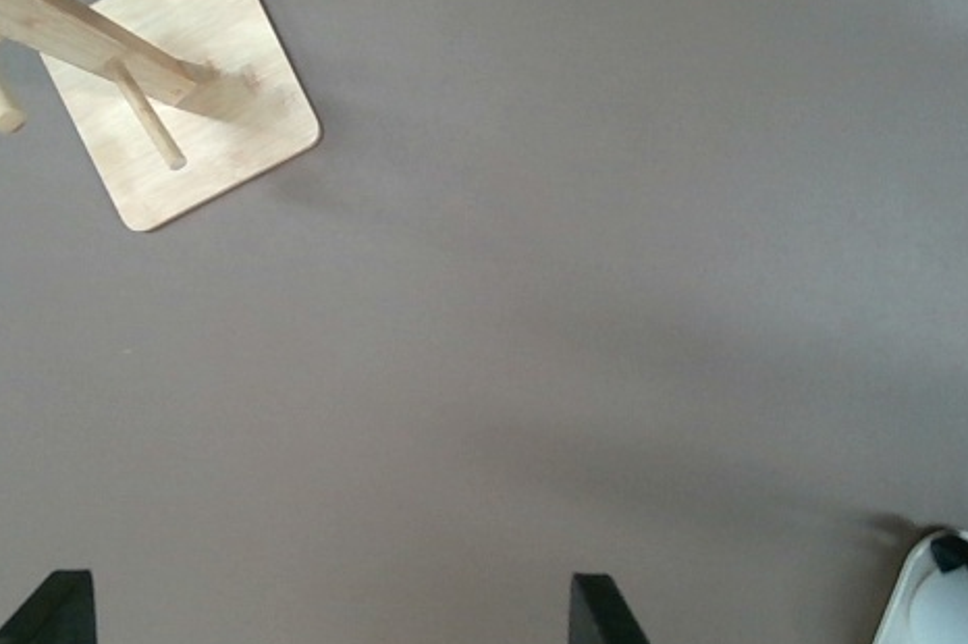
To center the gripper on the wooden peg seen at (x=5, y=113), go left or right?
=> left
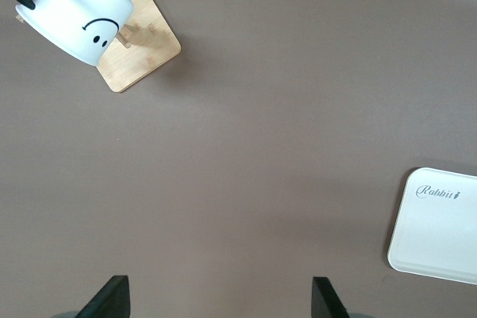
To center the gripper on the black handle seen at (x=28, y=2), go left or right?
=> left
